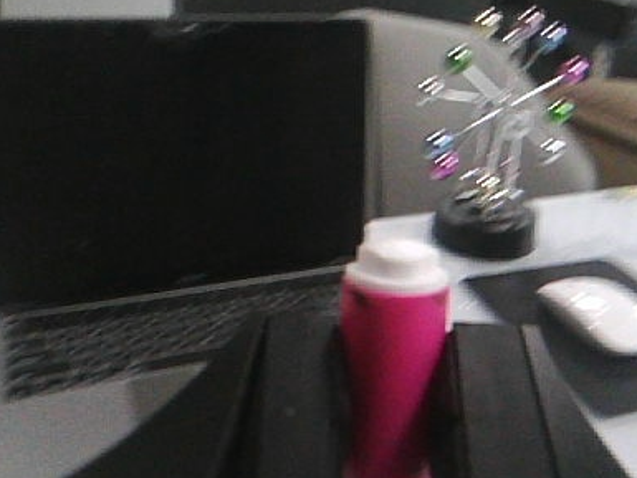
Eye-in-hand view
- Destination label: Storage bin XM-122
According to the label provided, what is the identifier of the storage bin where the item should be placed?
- The item should be placed in storage bin XM-122.
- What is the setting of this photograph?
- The setting is a light-coloured desk or tabletop with computer equipment on it.
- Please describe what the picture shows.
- The picture shows a bright pink object with a white top between dark gripper fingers, with an open laptop, a mouse on a dark pad and a decorative piece with colourful beads behind it.
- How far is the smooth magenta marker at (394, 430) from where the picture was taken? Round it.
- Approximately 11 centimeters.
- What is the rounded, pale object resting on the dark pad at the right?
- A computer mouse
